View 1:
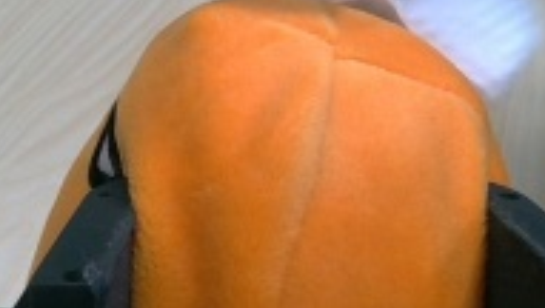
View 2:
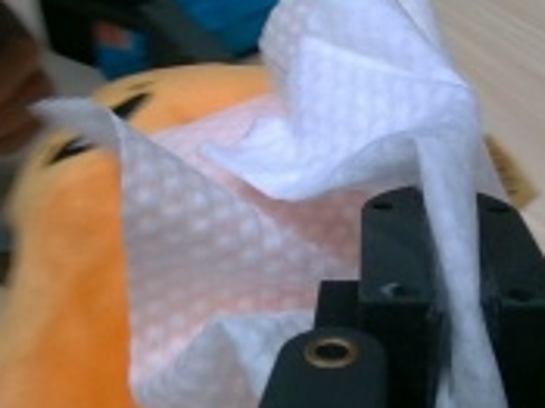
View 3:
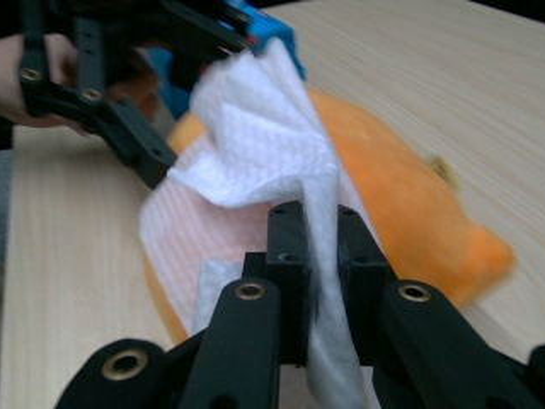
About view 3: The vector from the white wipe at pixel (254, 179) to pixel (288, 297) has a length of 1.4 in.
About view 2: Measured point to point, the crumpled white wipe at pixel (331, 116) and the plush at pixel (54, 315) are 2.1 in apart.
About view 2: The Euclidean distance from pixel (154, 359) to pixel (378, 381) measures 1.9 in.
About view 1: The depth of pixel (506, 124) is 12.6 in.
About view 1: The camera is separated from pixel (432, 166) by 3.5 in.
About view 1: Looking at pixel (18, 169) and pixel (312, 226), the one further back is pixel (18, 169).
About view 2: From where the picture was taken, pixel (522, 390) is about 2.9 in away.
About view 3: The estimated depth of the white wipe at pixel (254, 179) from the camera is 3.8 in.
